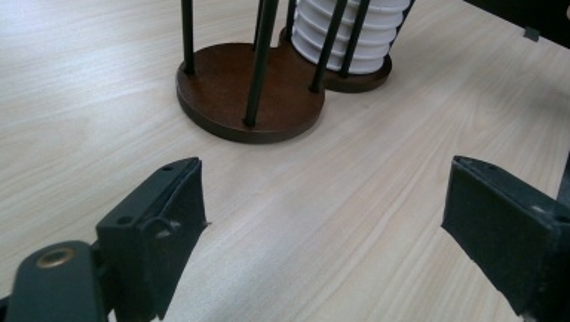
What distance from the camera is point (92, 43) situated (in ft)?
0.815

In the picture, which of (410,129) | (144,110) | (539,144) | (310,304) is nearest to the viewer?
(310,304)

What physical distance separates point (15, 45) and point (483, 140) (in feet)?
1.193

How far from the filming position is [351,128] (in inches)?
9.45

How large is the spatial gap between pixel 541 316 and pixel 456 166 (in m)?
0.040

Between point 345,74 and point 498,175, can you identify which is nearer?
point 498,175

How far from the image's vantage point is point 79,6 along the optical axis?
0.278m

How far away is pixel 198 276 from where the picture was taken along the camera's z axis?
15.1 centimetres

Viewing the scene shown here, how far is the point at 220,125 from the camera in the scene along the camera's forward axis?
0.201m

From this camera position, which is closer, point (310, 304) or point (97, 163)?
point (310, 304)

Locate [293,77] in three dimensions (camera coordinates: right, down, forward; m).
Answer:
(0.006, -0.064, 0.247)

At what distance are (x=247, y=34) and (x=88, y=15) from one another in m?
0.134

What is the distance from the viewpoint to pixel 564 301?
0.064m

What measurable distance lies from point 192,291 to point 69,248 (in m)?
0.092

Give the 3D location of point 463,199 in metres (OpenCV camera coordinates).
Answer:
(0.050, 0.011, 0.088)

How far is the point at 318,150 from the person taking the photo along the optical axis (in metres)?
0.218

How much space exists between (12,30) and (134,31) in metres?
0.081

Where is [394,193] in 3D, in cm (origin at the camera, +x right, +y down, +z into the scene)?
(7.0, 2.1, 20.6)

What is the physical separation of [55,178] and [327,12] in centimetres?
20.2

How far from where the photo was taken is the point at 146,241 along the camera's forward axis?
0.066 m

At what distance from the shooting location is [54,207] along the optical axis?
0.160 m

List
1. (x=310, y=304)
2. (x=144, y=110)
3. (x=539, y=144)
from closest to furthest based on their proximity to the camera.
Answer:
(x=310, y=304) → (x=144, y=110) → (x=539, y=144)

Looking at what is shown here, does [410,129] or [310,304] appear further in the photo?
[410,129]
